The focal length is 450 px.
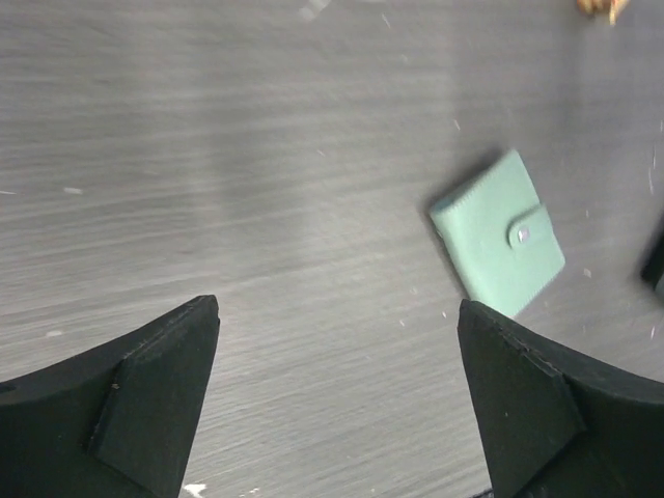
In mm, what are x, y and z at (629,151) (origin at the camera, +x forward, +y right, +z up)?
(356, 243, 79)

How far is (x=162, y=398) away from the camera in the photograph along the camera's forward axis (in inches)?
4.11

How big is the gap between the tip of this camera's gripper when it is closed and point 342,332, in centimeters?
14.7

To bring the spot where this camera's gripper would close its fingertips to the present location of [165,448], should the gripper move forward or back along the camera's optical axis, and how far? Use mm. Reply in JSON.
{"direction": "back", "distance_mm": 43}

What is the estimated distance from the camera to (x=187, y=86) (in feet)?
0.748

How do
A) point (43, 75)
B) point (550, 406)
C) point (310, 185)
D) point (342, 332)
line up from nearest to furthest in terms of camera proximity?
point (550, 406) → point (43, 75) → point (310, 185) → point (342, 332)

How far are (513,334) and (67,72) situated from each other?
8.64 inches

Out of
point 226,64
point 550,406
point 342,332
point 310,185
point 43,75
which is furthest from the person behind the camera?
point 342,332

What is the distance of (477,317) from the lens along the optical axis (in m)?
0.126

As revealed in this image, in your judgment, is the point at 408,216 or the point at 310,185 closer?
the point at 310,185

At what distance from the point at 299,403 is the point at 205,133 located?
175mm

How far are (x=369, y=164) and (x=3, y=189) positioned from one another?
0.616 feet

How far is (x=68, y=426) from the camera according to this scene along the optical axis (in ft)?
0.229

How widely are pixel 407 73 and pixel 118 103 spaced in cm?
16.2

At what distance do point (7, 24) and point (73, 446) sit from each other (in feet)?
0.676

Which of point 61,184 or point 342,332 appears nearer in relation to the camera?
point 61,184

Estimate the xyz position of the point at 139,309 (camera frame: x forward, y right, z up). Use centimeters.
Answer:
(24.2, -10.3, -3.3)

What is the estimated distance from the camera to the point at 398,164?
11.07 inches

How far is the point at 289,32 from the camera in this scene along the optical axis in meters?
0.241

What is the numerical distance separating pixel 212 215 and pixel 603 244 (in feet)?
1.041

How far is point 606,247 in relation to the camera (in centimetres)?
36.9

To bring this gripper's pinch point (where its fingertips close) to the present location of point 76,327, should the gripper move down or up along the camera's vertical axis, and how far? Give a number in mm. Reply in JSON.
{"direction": "down", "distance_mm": 22}

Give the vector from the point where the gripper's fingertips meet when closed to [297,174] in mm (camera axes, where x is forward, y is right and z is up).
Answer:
(109, -21, 61)

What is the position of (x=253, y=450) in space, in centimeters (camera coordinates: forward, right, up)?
(28.5, -5.0, -12.9)

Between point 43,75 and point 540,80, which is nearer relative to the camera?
point 43,75

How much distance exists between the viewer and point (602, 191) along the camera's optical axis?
1.159 ft

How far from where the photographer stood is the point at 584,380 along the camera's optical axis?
7.7 cm
